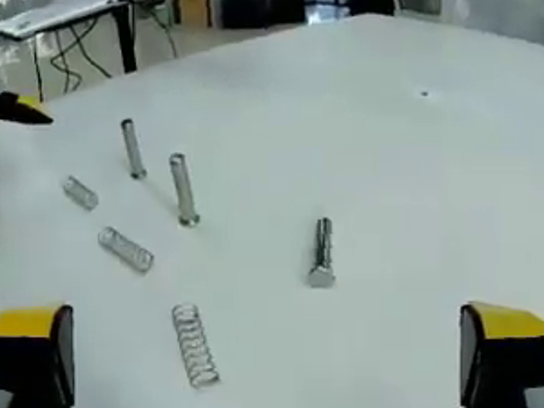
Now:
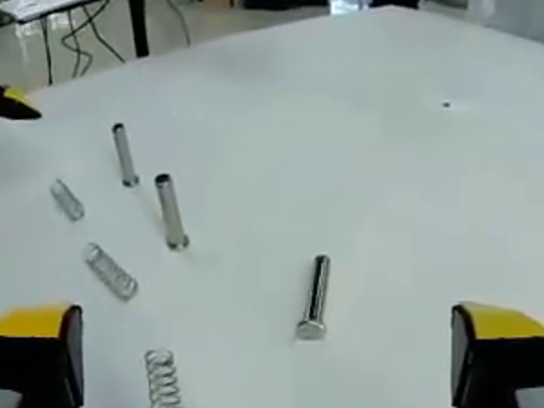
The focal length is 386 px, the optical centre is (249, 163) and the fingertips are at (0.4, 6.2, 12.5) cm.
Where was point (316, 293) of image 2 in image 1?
[322, 248]
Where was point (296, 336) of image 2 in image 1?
[307, 284]
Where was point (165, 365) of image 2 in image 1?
[190, 321]
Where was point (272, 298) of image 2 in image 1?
[281, 255]
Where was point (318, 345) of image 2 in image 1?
[327, 292]
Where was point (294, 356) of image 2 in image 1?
[307, 298]
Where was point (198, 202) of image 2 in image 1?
[206, 185]
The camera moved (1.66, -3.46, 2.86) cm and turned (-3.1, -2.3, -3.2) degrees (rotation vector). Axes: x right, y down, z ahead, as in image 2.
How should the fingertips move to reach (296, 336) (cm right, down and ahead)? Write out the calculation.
Match in image 1: (307, 284)
Lens distortion: too large to triangulate
Depth by eye ≈ 21.3 cm
Right of the camera ≈ 2.8 cm
Down from the camera ≈ 10.4 cm
From the fingertips = (right, down, depth) − fingertips = (2.8, 10.4, 21.3) − (0.4, 6.2, 12.5) = (2.4, 4.2, 8.8) cm
Is that point where the fingertips would close? no
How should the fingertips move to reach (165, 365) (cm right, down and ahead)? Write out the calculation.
Match in image 1: (190, 321)
Lens distortion: too large to triangulate
Depth by eye ≈ 19.6 cm
Right of the camera ≈ -4.8 cm
Down from the camera ≈ 11.6 cm
From the fingertips = (right, down, depth) − fingertips = (-4.8, 11.6, 19.6) − (0.4, 6.2, 12.5) = (-5.2, 5.4, 7.1) cm
Is that point where the fingertips would close? no
